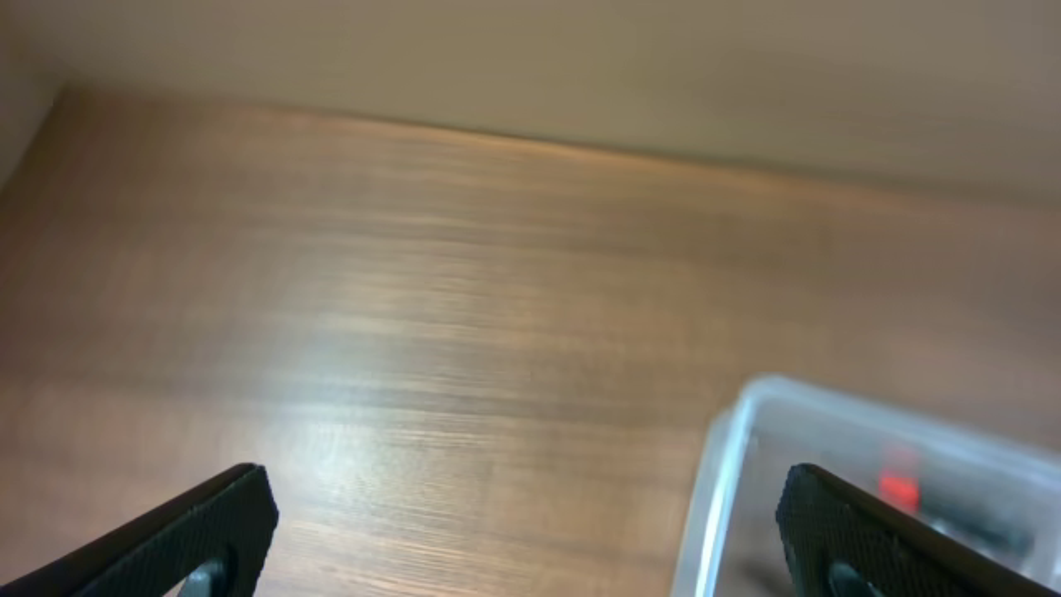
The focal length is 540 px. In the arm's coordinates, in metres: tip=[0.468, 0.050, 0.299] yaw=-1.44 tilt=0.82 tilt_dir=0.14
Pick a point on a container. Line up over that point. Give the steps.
Container: at (985, 478)
Where the gripper would land: (533, 504)
Offset right in the picture: about 0.320 m
Offset up in the picture: about 0.019 m
Picture right, in the arm's axes = (cos(yaw), sin(yaw)) = (cos(-1.44), sin(-1.44)) = (0.130, -0.991)
Picture up, in the arm's axes = (-sin(yaw), cos(yaw)) = (0.991, 0.130)
Move = offset right * picture right + offset up * picture up = 0.320 * (0.130, -0.991) + 0.019 * (0.991, 0.130) = (0.060, -0.315) m
New position = tip + move = (0.468, 0.050) + (0.060, -0.315) = (0.528, -0.265) m
Length of the move = sqrt(0.060^2 + (-0.315)^2) = 0.321 m
Lined up already (within 0.02 m)? 0.321 >= 0.02, so no
